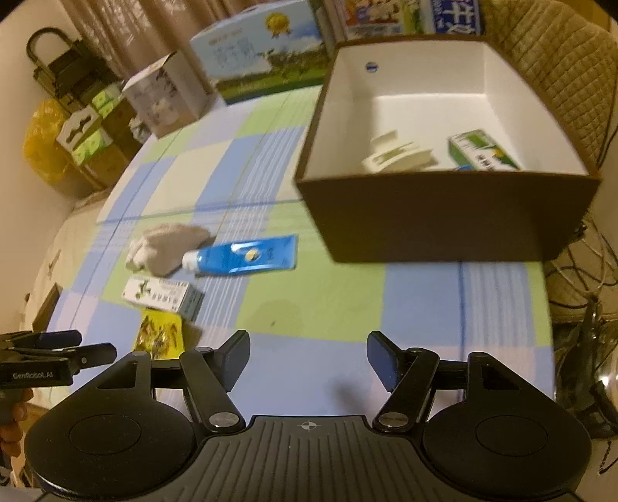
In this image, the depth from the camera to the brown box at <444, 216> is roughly 8 inches.
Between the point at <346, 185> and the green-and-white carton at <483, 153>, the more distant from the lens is the green-and-white carton at <483, 153>.
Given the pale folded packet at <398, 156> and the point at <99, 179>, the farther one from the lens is the point at <99, 179>.
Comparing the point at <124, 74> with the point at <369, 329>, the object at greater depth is the point at <124, 74>.
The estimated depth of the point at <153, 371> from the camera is 3 inches.
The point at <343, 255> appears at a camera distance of 11 inches.
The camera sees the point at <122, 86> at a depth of 43 inches.
